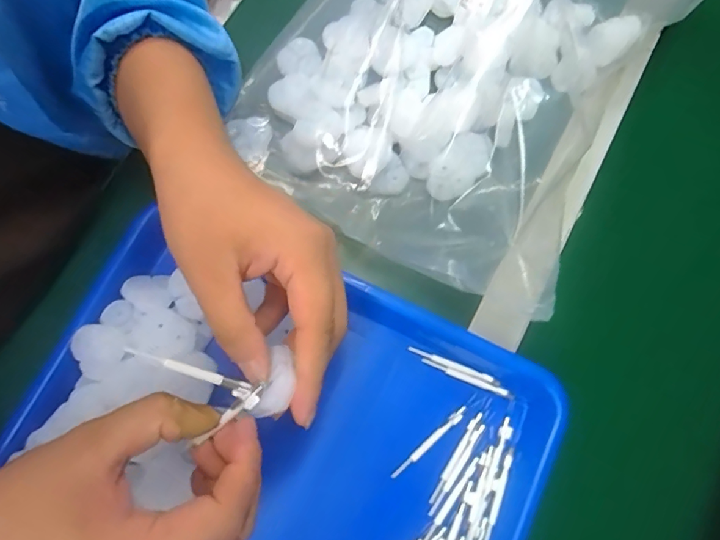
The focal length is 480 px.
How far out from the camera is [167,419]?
232 mm

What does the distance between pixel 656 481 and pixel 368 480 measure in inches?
22.35

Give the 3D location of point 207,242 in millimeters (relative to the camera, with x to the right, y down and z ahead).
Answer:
(-75, -14, 239)

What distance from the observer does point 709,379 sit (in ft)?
2.18

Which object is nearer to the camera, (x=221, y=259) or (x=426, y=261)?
(x=221, y=259)

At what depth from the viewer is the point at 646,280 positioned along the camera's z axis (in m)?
0.64

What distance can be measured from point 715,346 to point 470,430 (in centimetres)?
50.2

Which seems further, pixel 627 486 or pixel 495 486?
pixel 627 486

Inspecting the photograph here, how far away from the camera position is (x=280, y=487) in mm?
348

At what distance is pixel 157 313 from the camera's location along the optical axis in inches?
12.95

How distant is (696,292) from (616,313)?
97 mm

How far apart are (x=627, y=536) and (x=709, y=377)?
258 mm

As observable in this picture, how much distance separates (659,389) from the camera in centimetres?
68.8

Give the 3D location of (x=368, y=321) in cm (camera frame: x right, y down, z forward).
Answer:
(0.6, 3.9, 36.3)

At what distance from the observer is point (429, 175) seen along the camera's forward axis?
0.39m

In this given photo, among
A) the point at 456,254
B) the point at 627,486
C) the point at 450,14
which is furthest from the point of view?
the point at 627,486

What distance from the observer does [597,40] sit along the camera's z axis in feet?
1.35

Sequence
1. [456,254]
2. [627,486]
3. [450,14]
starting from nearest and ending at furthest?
[456,254] → [450,14] → [627,486]

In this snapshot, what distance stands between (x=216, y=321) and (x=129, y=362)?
0.12 meters

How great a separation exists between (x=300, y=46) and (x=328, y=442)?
31.6 centimetres

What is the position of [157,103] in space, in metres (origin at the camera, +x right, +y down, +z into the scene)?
(-0.112, -0.092, 0.268)

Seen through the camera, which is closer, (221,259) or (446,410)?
(221,259)

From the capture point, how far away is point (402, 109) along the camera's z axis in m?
0.38
